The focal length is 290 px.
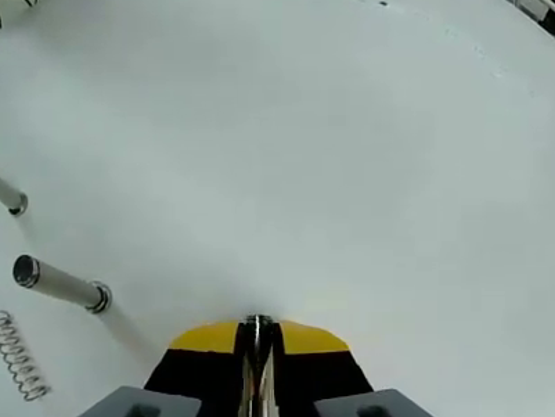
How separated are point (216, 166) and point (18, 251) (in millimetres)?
135

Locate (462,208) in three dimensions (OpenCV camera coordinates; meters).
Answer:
(0.118, 0.001, 0.160)

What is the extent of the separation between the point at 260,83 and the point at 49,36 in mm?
283

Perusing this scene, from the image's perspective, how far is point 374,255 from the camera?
143 mm

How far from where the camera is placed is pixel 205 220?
0.473 ft

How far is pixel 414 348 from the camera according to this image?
124 millimetres

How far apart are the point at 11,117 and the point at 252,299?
25.1cm

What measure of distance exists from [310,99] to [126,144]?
0.404 ft

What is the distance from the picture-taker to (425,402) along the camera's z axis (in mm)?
111

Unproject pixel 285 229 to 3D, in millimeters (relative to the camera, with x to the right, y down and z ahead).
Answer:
(4, 10, 146)

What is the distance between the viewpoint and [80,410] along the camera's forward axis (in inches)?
3.70

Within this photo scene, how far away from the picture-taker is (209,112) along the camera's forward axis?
17.5 cm

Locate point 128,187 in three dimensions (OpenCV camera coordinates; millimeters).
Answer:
(-83, -11, 148)

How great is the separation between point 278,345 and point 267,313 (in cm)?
3.8

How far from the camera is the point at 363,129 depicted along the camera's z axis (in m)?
0.179

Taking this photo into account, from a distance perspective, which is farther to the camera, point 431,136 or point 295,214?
point 431,136

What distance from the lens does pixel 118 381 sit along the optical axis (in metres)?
0.105

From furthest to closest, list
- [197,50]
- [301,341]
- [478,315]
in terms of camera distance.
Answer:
1. [197,50]
2. [478,315]
3. [301,341]

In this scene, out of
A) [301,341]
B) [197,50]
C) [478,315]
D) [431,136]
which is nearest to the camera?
[301,341]

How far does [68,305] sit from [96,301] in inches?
0.94

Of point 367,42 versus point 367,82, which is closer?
point 367,82

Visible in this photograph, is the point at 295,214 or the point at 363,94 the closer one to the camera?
the point at 295,214

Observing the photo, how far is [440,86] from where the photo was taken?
212 mm
